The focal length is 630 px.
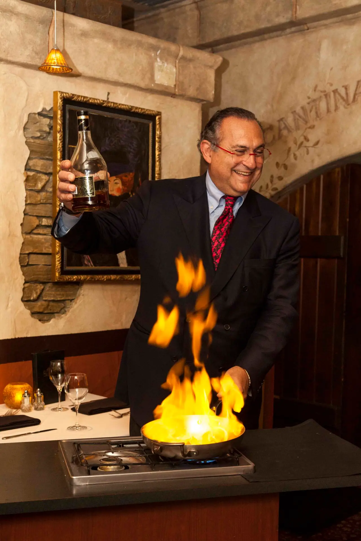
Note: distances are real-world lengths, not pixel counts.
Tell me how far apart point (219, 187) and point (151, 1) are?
2.89 metres

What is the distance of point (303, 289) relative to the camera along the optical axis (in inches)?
184

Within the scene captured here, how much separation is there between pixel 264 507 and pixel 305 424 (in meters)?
0.57

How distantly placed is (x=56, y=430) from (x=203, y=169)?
9.10ft

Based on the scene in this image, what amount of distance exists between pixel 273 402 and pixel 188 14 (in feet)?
9.75

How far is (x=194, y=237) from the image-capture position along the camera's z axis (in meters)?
2.60

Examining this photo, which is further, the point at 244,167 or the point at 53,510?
the point at 244,167

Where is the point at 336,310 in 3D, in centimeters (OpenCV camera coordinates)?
(111, 28, 448)

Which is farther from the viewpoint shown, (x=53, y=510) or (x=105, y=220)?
(x=105, y=220)

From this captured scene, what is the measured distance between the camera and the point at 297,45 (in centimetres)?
434

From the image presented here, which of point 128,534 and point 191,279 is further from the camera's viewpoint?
point 191,279

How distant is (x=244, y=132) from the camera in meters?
2.45

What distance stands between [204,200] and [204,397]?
1029mm

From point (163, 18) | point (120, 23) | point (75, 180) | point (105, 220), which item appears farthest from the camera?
point (163, 18)

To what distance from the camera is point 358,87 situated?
402 centimetres

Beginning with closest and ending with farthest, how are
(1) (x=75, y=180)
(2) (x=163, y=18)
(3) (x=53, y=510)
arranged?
(3) (x=53, y=510), (1) (x=75, y=180), (2) (x=163, y=18)

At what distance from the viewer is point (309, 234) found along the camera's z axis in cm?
458

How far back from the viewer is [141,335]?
255cm

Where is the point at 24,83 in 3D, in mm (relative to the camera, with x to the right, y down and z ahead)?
(-873, -1045, 3516)

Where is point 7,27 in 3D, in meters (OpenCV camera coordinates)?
(-0.93, -1.31, 3.38)

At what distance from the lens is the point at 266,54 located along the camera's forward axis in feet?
14.9

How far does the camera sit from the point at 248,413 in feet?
8.64

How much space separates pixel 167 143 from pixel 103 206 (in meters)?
2.20
